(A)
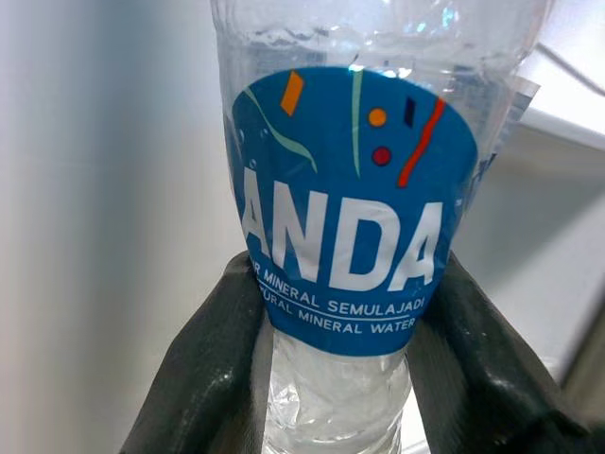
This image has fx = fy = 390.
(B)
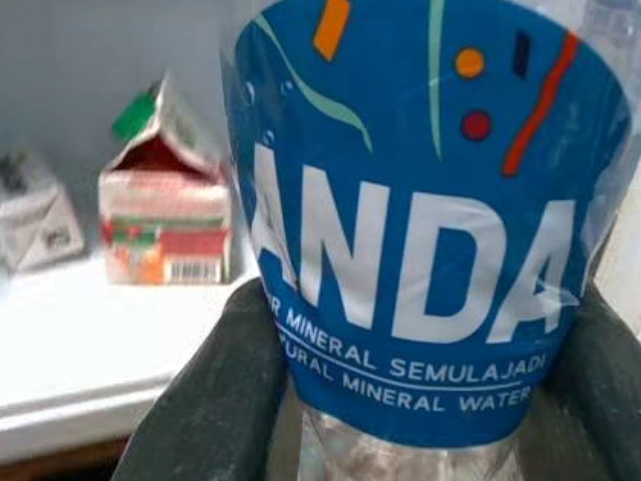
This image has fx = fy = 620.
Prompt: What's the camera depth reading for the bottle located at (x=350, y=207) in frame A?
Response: The scene depth at the bottle located at (x=350, y=207) in frame A is 2.3 inches.

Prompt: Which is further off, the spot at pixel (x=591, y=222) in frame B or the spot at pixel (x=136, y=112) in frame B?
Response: Between the spot at pixel (x=591, y=222) in frame B and the spot at pixel (x=136, y=112) in frame B, the object deeper in the scene is the spot at pixel (x=136, y=112) in frame B.

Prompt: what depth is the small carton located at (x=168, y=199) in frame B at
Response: The depth of the small carton located at (x=168, y=199) in frame B is 13.3 inches.

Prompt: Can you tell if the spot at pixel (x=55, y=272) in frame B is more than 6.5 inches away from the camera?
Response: yes

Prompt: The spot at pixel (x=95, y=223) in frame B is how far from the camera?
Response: The distance between the lens and the spot at pixel (x=95, y=223) in frame B is 15.6 inches.

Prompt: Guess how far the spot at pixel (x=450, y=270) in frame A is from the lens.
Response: The distance between the lens and the spot at pixel (x=450, y=270) in frame A is 2.9 inches.

